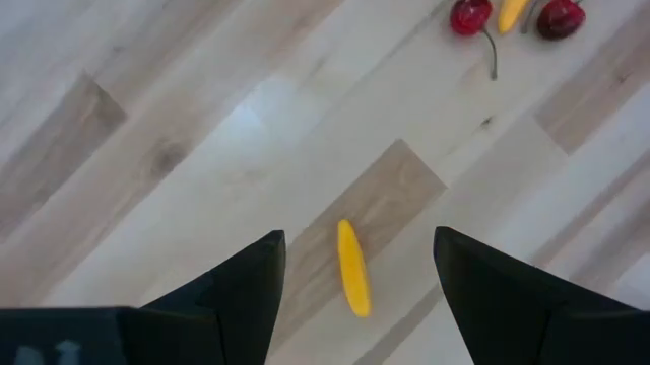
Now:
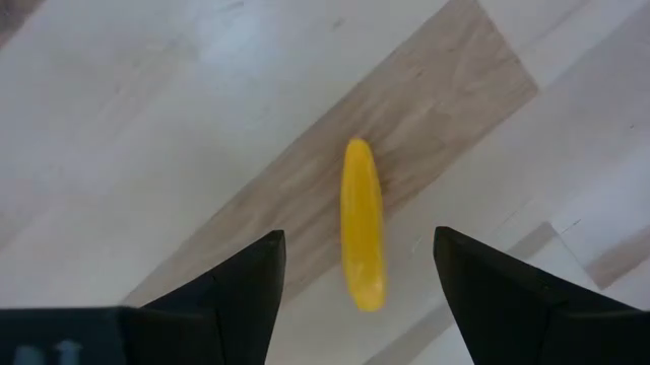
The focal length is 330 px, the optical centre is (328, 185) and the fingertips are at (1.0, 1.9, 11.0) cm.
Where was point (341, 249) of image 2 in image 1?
[342, 281]
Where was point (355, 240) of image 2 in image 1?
[348, 276]
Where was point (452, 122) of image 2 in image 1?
[401, 205]
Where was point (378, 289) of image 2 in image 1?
[366, 303]
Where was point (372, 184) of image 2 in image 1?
[355, 243]
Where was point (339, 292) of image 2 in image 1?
[342, 309]
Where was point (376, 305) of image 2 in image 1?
[367, 313]
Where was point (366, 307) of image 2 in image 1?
[360, 314]
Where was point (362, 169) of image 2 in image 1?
[349, 235]
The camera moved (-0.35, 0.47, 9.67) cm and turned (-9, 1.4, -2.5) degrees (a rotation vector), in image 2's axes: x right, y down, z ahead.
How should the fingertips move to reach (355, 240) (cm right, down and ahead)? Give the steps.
Match in image 1: (348, 276)
Lens distortion: small
With the camera's turn undone = (348, 276) rotated by (9, -1.4, 2.5) degrees = (337, 223)
Disparity in x = 337 − 355 = -18 px
Pixels from centre = 337 − 328 = 9 px
Depth = (focal length × move right − pixels from centre × move ahead) ÷ disparity = (330 × (-0.35) − 9 × 9.67) ÷ (-18) = (-115.5 − 87.03) ÷ (-18) = -202.53 ÷ (-18) = 11.3 cm
Right of the camera = (x − centre x) × depth ÷ focal length = (355 − 328) × 11.3 ÷ 330 = 0.9 cm
Down from the camera = (y − centre y) × depth ÷ focal length = (240 − 185) × 11.3 ÷ 330 = 1.9 cm
From the fingertips = (right, down, depth) − fingertips = (0.9, 1.9, 11.3) − (1.0, 1.9, 11.0) = (-0.1, 0.0, 0.3) cm
Between the fingers? yes
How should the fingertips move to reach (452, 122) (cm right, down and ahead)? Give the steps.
Match in image 1: (401, 205)
Lens distortion: small
With the camera's turn undone = (401, 205) rotated by (9, -1.4, 2.5) degrees = (393, 156)
Disparity in x = 393 − 452 = -59 px
Pixels from centre = 393 − 328 = 65 px
Depth = (focal length × move right − pixels from centre × move ahead) ÷ disparity = (330 × (-0.35) − 65 × 9.67) ÷ (-59) = (-115.5 − 628.55) ÷ (-59) = -744.05 ÷ (-59) = 12.6 cm
Right of the camera = (x − centre x) × depth ÷ focal length = (452 − 328) × 12.6 ÷ 330 = 4.7 cm
Down from the camera = (y − centre y) × depth ÷ focal length = (122 − 185) × 12.6 ÷ 330 = -2.4 cm
From the fingertips = (right, down, depth) − fingertips = (4.7, -2.4, 12.6) − (1.0, 1.9, 11.0) = (3.7, -4.3, 1.6) cm
Between the fingers? no
